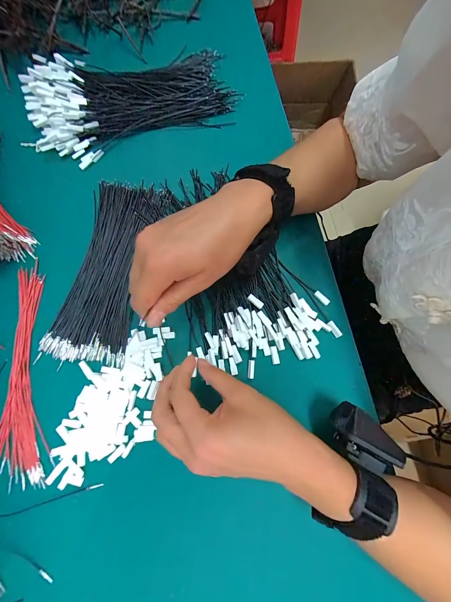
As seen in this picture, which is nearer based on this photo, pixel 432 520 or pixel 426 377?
pixel 432 520

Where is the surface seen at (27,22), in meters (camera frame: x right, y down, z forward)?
(-0.287, -0.404, 0.364)

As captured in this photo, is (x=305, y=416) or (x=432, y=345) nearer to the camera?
(x=432, y=345)

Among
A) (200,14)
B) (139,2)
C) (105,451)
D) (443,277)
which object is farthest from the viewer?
(200,14)

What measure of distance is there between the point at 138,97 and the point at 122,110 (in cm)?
3.1

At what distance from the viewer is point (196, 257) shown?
0.188 m

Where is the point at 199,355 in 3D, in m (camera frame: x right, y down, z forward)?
(-0.029, 0.061, 0.279)

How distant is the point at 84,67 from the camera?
353mm

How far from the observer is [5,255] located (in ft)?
0.979

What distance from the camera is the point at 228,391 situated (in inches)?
8.35

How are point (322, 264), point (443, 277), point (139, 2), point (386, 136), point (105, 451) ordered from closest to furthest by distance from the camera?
point (443, 277), point (386, 136), point (105, 451), point (322, 264), point (139, 2)

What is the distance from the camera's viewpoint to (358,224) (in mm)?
621

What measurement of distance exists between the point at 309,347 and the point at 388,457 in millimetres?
114

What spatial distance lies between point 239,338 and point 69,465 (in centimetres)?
21.5

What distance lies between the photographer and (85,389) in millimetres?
274

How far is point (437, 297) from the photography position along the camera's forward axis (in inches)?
8.07

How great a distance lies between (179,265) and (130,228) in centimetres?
17.1

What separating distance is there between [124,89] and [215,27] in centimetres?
29.2

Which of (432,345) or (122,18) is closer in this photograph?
(432,345)

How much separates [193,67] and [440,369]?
0.488 m

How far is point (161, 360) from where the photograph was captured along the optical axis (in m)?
0.281

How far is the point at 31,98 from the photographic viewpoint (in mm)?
335

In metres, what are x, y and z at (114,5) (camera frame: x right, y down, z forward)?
(-0.166, -0.440, 0.375)
